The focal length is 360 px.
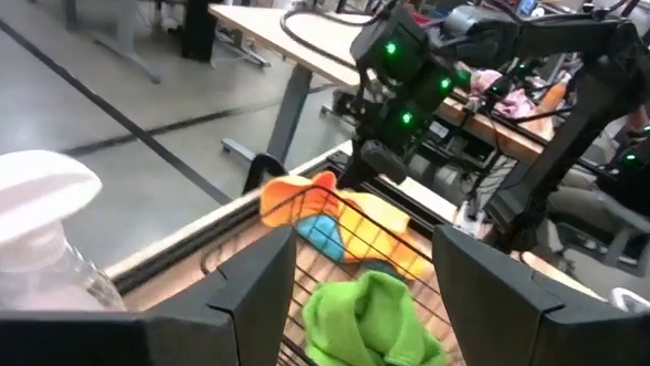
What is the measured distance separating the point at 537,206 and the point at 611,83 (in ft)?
0.69

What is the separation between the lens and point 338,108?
17.16 inches

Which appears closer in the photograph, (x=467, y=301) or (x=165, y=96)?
(x=467, y=301)

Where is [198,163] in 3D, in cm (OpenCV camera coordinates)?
(-73.7, -11.6, 211.1)

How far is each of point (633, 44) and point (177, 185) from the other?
1.88 meters

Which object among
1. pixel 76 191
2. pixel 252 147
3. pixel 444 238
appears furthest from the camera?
pixel 252 147

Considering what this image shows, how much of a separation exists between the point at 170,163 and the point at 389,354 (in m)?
1.93

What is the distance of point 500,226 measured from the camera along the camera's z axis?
2.051ft

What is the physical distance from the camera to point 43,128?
190.8cm

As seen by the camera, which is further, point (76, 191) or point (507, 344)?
point (76, 191)

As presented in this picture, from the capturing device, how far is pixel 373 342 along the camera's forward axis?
36.1cm

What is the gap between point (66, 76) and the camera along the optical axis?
7.769 ft

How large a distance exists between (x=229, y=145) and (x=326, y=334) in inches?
80.35

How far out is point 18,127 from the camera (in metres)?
1.85

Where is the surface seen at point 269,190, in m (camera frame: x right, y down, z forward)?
(-0.088, 0.012, 0.573)

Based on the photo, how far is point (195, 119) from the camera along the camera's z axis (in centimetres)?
246.0

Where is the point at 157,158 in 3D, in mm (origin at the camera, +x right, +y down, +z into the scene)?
(-932, -136, 2019)

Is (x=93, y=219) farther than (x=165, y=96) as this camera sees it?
No

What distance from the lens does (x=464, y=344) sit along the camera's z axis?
0.09 m

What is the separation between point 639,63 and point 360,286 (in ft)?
1.45

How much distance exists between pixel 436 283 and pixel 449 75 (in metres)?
0.36

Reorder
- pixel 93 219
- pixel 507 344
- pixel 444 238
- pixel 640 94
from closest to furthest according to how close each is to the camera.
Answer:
pixel 507 344 → pixel 444 238 → pixel 640 94 → pixel 93 219

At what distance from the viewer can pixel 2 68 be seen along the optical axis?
2.20 meters
